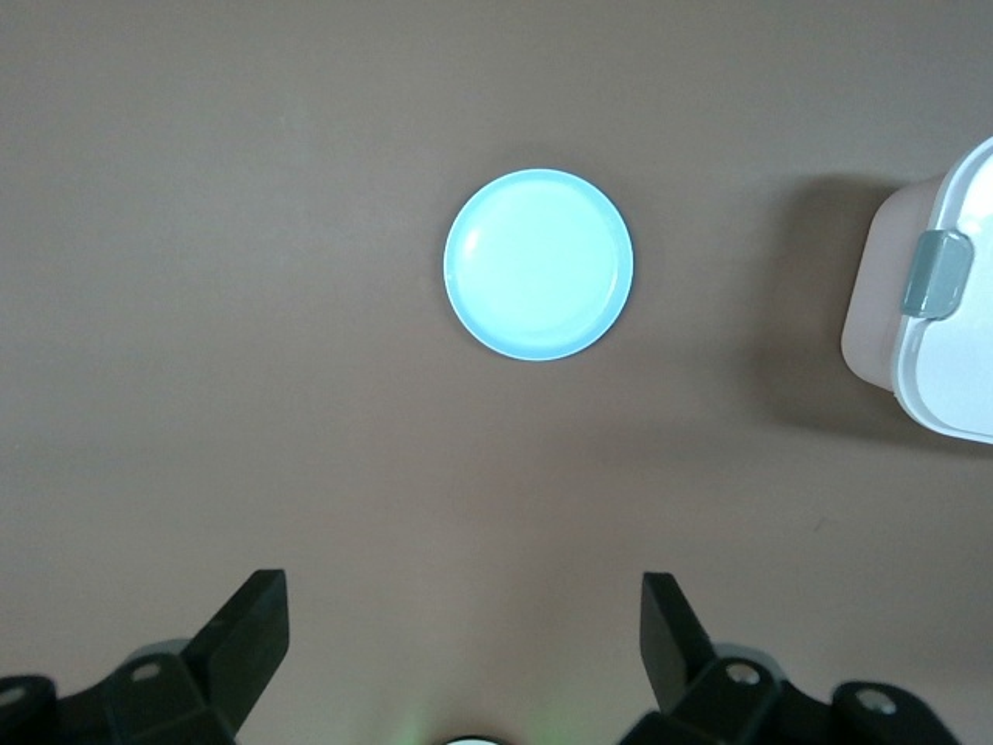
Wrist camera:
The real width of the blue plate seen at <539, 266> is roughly 18.8 cm.
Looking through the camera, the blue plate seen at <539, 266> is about 60.2 cm away.
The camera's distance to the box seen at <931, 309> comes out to 45.2 cm.
